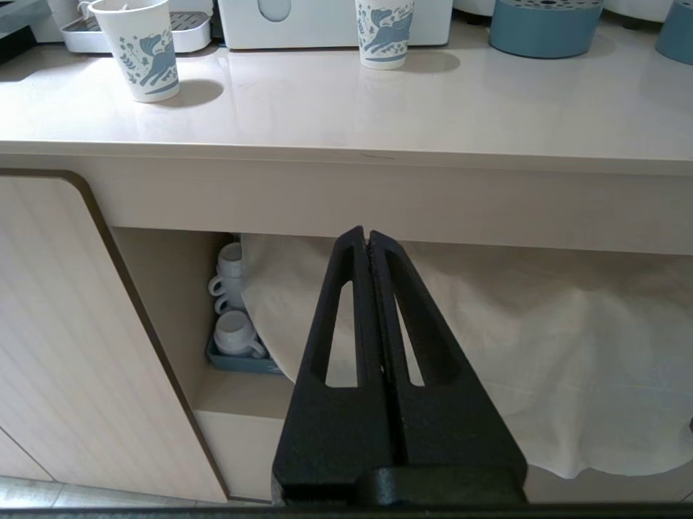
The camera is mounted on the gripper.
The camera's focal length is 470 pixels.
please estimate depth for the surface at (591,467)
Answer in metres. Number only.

0.716

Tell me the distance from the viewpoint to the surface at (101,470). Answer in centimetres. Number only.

94.9

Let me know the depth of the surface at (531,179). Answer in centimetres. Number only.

41.1

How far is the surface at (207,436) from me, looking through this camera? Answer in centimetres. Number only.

81.5

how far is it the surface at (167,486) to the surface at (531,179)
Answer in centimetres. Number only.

93.8

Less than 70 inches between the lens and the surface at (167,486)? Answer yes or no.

yes

